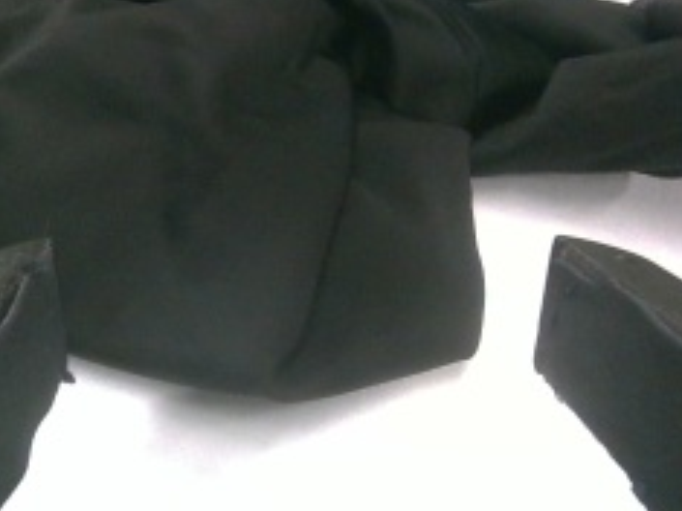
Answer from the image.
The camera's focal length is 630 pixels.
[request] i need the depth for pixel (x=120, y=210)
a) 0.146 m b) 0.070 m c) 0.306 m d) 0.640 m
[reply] a)
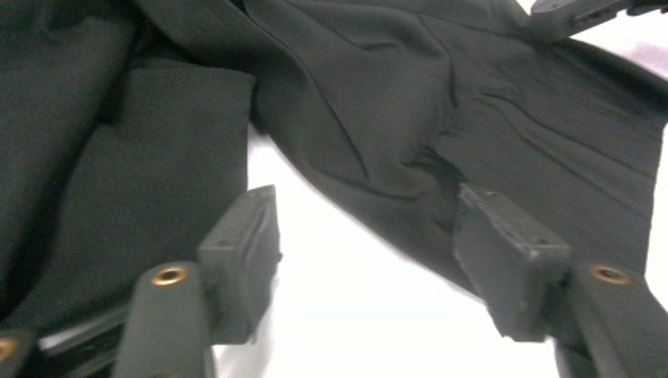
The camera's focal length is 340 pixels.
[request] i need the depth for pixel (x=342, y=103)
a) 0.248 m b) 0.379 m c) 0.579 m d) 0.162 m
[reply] d)
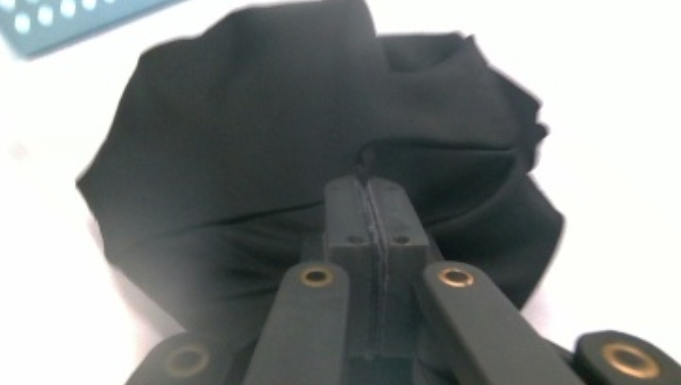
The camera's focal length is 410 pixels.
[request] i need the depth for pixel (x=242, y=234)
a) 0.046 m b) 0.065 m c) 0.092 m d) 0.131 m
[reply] d)
